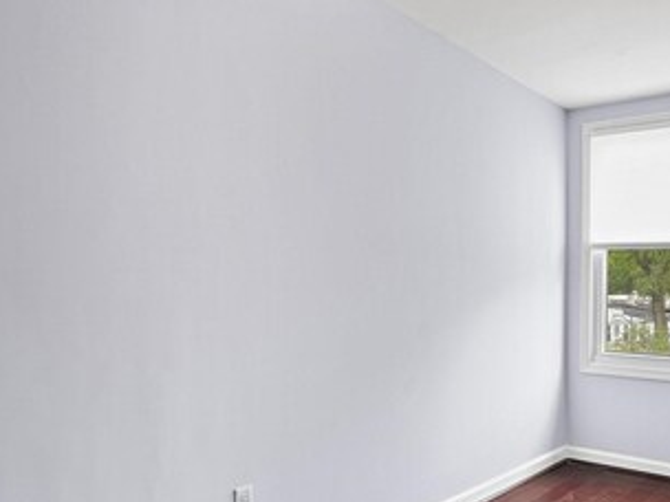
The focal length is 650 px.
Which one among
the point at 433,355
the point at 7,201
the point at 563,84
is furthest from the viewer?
the point at 563,84

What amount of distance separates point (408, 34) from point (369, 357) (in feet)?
5.33

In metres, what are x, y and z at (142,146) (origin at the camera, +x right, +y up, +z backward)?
(-0.63, 0.34, -2.20)

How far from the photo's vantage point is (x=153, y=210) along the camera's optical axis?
222 centimetres

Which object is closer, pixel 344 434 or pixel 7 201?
pixel 7 201

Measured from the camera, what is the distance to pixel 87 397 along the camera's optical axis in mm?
2036

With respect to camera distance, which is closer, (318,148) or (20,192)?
(20,192)

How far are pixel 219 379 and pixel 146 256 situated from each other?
0.53 meters

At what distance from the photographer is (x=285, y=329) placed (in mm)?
2626

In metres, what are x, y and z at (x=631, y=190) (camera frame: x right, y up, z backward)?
(2.07, 0.42, -4.45)

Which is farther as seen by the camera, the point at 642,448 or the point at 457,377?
the point at 642,448

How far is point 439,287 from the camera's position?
3462 mm

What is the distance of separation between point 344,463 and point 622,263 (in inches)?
108

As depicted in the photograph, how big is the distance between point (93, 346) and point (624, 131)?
12.7 feet

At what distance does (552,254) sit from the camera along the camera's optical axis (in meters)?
4.51

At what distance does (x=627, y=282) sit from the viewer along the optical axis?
14.8 ft

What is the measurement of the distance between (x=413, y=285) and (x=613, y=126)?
88.7 inches

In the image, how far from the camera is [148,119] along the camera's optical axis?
2228 mm

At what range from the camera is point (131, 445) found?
2130 millimetres

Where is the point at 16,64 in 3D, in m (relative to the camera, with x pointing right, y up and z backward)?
(-0.90, 0.53, -1.93)

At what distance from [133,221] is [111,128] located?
299mm

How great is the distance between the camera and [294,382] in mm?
2649

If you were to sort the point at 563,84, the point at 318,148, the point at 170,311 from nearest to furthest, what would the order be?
the point at 170,311
the point at 318,148
the point at 563,84
